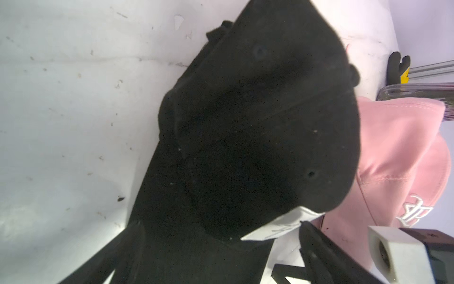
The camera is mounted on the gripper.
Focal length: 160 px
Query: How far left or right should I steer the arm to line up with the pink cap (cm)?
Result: 20.8 centimetres right
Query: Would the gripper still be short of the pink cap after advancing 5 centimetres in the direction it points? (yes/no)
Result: yes
